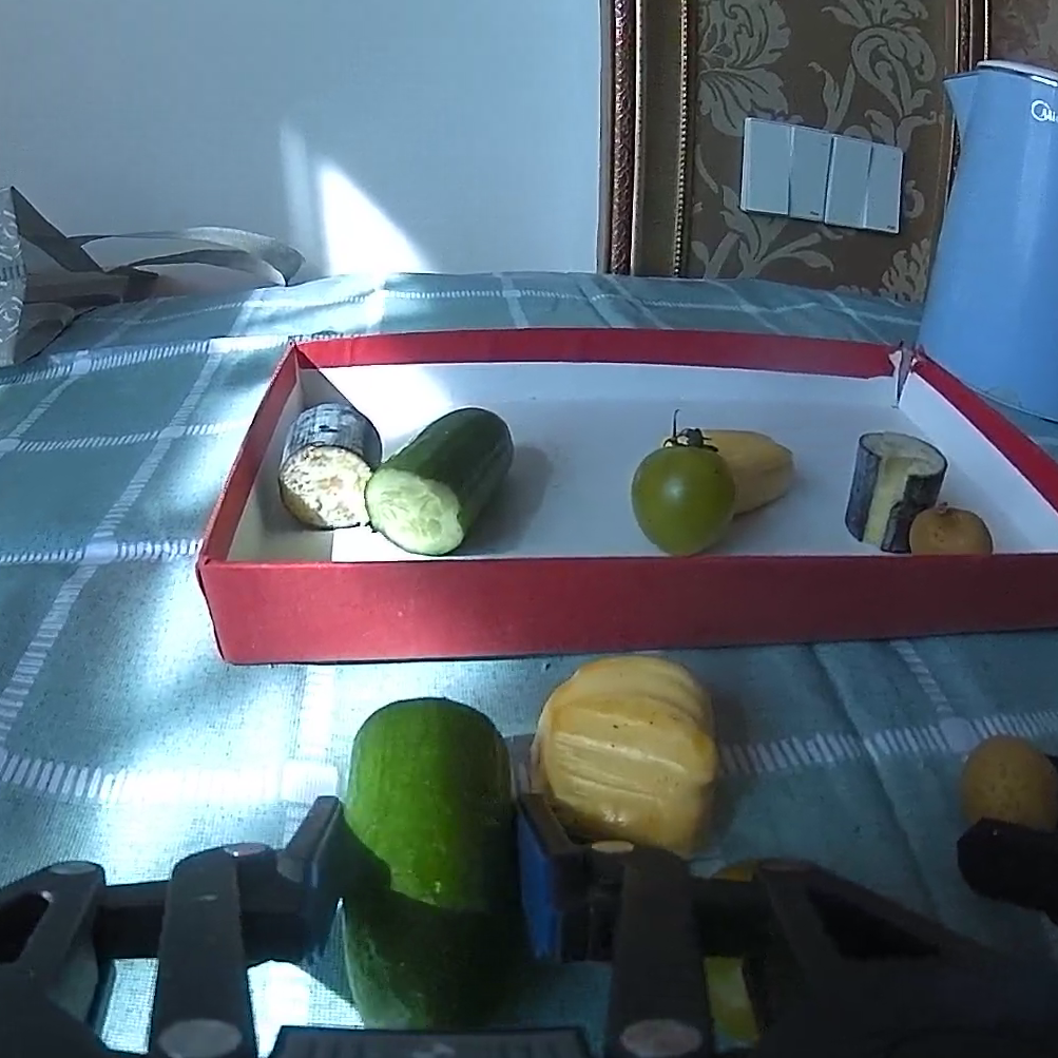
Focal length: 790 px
Question: If this photo were rotated a quarter turn clockwise, which part would the blue kettle end up in, top or bottom?
Answer: Bottom.

Question: In this frame rotated by 180 degrees, is the cut cucumber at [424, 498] to the left or right of the yellow fruit chunk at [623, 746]?
Answer: Right.

Question: Which piece, left or right, would the yellow fruit chunk land in if the picture were sliced top to bottom at a point between the yellow fruit chunk and the cut cucumber?
Answer: Right.

Question: With depth measured from the camera, does `depth(the blue kettle) > depth(the yellow fruit chunk)` hold?
Answer: Yes.

Question: Moving straight at a fixed speed, which of the blue kettle or the green tomato at [681, 488] would take the camera more seconds to touch?
Answer: The blue kettle.

Question: To centre the blue kettle in the frame, would a left or right pan of the camera help?
Answer: Right.

